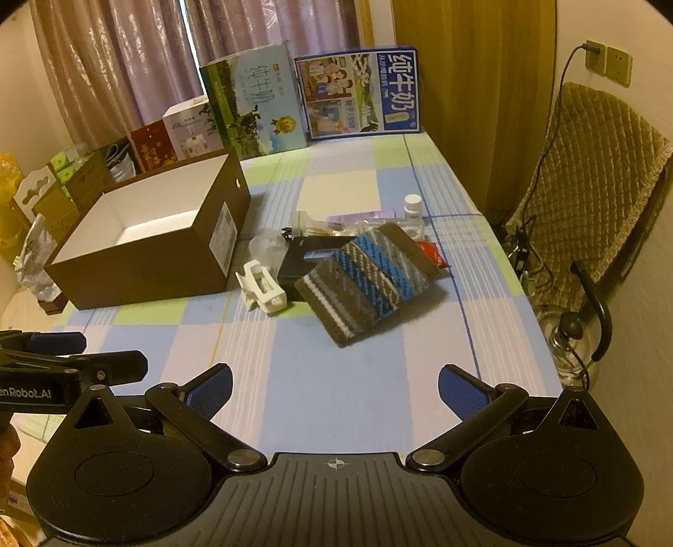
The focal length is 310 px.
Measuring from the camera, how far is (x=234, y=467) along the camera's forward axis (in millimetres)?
53

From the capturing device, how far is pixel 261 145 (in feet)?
2.284

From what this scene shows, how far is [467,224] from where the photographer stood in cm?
45.4

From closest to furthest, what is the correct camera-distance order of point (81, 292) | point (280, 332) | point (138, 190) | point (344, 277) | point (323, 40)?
point (344, 277)
point (280, 332)
point (81, 292)
point (138, 190)
point (323, 40)

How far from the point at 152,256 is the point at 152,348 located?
0.408ft

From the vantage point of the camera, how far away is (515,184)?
0.915 meters

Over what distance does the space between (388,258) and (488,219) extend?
875 millimetres

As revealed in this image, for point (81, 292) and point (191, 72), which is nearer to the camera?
point (81, 292)

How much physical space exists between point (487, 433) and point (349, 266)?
0.908 ft

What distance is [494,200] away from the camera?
968mm

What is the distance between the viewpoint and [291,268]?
37.4 cm

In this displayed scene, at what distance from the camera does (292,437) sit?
0.276 metres

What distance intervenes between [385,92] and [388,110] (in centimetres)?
4.9

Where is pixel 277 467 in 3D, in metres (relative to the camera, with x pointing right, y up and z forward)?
(-0.012, -0.035, 0.054)

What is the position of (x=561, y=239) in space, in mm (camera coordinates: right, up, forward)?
(628, 143, 709)

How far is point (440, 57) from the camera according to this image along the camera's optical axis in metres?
0.619

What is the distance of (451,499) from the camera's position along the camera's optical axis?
0.144ft

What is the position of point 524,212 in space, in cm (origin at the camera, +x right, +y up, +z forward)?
(60.5, 25.0, 86.5)

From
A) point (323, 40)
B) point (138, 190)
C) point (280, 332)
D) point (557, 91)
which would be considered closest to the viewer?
point (280, 332)

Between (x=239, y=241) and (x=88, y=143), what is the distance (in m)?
1.904

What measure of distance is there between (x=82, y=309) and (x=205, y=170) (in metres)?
0.355

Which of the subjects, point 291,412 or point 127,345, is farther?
point 127,345

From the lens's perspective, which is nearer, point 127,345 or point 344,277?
point 344,277
